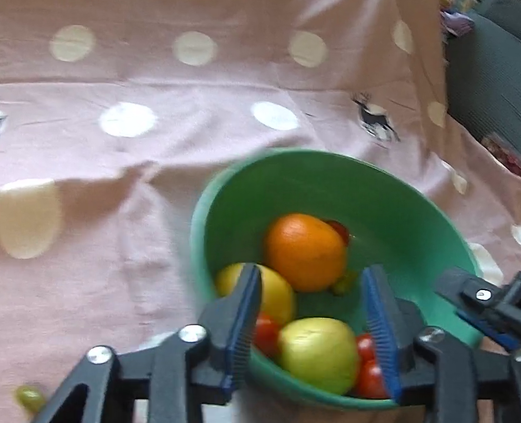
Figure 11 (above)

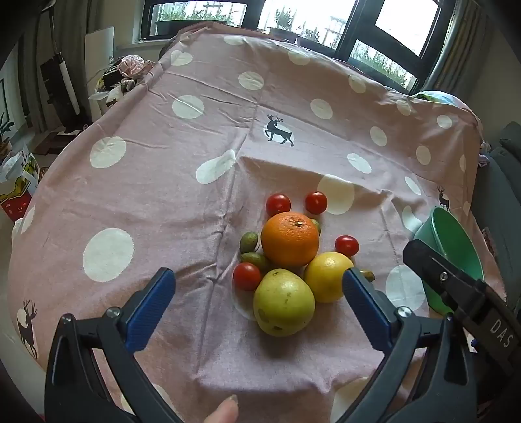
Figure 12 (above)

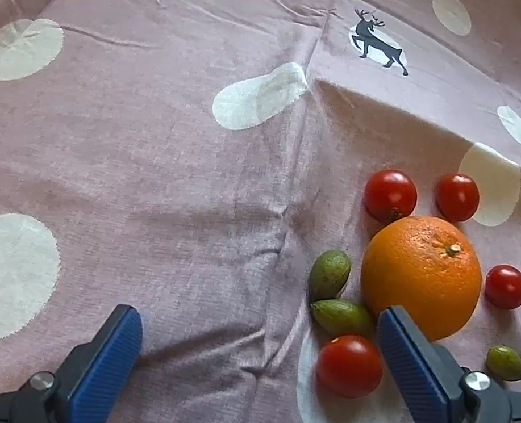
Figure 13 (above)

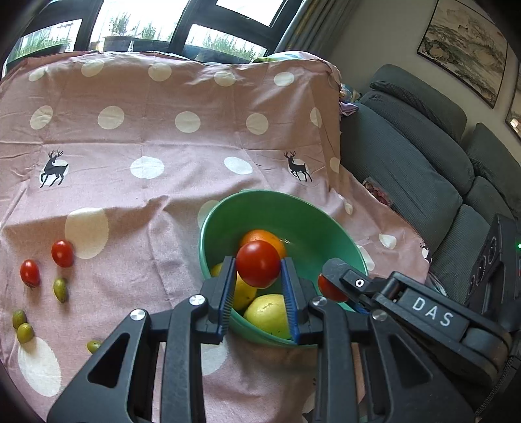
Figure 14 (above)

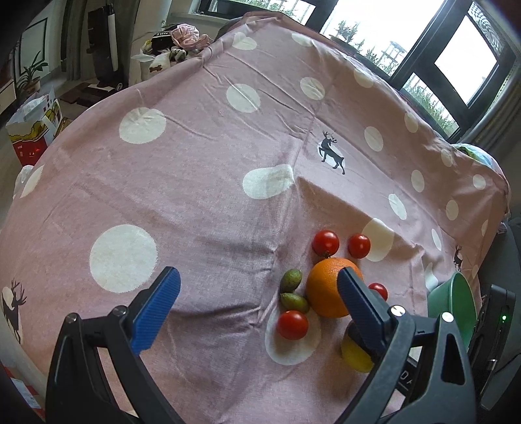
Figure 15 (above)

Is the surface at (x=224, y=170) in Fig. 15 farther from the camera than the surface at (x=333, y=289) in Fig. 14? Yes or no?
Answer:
Yes.
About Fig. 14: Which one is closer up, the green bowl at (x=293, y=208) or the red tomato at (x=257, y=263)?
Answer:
The red tomato.
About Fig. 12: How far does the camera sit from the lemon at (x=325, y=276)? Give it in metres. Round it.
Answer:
Approx. 0.17 meters.
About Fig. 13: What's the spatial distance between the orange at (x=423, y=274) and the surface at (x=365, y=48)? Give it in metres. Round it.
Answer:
Approx. 0.25 meters.
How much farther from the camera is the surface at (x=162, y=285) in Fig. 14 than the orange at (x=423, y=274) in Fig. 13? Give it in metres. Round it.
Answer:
0.04 meters.
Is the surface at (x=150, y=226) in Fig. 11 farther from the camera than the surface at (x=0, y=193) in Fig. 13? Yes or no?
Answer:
Yes.
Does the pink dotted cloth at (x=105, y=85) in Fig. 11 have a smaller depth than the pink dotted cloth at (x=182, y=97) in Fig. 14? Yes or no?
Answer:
Yes.
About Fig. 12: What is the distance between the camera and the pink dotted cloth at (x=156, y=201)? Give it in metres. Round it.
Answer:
Approx. 0.23 meters.
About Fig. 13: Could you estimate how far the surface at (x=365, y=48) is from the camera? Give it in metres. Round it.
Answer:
Approx. 0.30 meters.
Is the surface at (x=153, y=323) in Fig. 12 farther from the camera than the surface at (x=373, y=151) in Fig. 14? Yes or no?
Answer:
No.
